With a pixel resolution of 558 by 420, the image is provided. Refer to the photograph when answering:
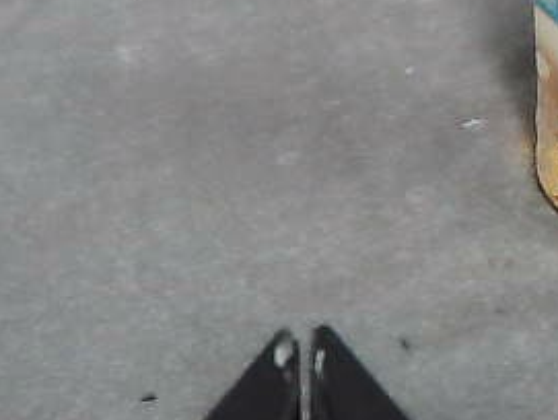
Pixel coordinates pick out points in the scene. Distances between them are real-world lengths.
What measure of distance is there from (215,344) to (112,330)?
33mm

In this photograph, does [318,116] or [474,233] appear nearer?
[474,233]

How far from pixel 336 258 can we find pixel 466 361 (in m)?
0.055

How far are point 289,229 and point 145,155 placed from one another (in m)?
0.072

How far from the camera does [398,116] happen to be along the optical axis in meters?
0.333

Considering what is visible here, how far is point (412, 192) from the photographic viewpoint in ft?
0.992

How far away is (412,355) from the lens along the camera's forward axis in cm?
25.5

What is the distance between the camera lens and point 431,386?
0.809 ft

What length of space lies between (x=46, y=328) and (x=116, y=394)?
37 millimetres

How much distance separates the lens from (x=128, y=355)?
27.6 cm

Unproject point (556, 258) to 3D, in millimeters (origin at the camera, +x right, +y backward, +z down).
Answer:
(80, -269, 14)

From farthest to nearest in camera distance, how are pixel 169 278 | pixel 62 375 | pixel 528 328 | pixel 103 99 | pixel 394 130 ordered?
pixel 103 99 → pixel 394 130 → pixel 169 278 → pixel 62 375 → pixel 528 328

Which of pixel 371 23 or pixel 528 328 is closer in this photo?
pixel 528 328

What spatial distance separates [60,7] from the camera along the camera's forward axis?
441 mm

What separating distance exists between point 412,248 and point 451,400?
5.6 cm

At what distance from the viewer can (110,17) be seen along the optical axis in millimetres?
425

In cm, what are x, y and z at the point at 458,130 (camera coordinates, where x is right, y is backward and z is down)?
(6.2, -32.1, -2.7)

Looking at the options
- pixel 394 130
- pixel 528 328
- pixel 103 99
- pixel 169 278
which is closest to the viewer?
pixel 528 328

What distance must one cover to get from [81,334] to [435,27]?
18.5 cm

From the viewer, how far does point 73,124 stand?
367mm

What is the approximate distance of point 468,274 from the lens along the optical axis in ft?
0.891

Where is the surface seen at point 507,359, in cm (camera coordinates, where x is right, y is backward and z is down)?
(6.0, -24.8, 3.9)
